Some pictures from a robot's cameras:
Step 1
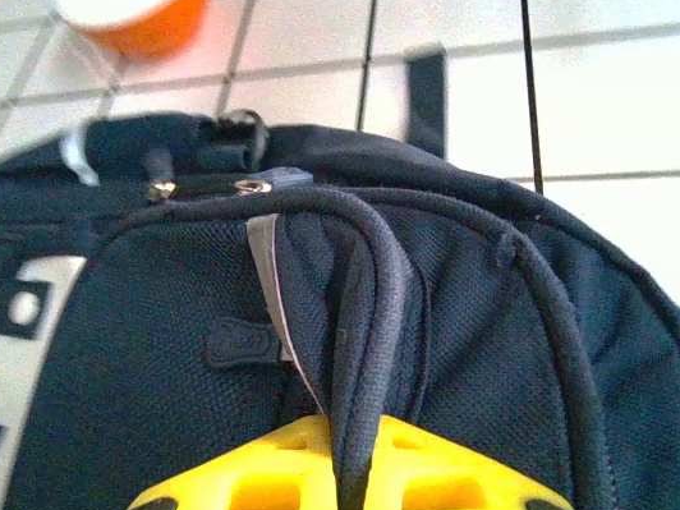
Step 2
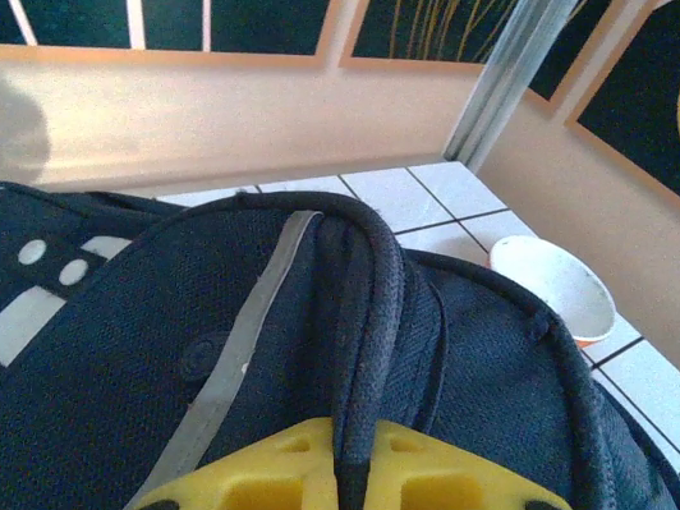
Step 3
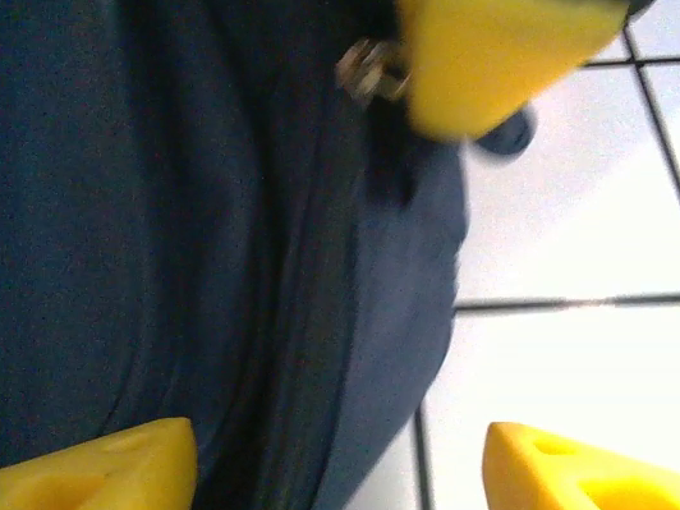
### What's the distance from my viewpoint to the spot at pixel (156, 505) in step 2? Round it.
6 centimeters

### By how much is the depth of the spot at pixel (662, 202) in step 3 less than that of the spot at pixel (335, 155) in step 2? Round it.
41 centimeters

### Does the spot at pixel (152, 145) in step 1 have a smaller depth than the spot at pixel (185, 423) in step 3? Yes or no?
no

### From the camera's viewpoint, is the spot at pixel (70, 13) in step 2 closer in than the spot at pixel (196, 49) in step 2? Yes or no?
yes

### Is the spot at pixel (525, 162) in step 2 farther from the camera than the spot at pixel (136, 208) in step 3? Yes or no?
yes

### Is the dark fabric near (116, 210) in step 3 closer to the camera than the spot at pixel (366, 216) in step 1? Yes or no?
no

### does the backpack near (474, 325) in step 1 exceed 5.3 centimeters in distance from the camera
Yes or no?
yes

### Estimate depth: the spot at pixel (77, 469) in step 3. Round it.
7 centimeters

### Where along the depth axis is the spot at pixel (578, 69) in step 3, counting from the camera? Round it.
20 centimeters

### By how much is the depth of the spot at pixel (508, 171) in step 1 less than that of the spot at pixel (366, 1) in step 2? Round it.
19 centimeters

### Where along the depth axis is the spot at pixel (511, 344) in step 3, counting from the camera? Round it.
16 centimeters

